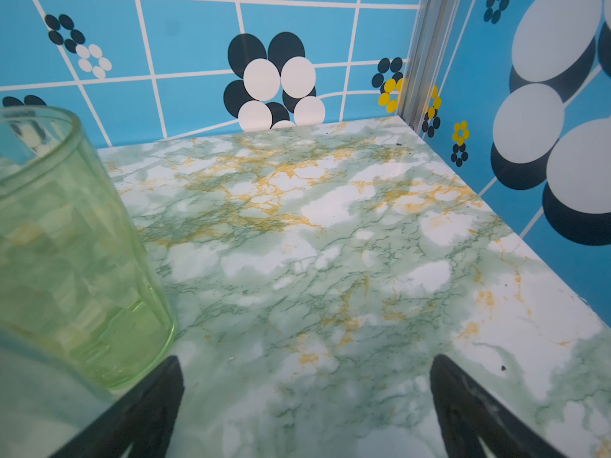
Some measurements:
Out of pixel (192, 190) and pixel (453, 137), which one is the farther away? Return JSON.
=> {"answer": "pixel (453, 137)"}
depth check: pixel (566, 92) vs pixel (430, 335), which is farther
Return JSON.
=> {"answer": "pixel (566, 92)"}
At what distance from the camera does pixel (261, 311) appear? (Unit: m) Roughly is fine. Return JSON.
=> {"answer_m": 0.20}
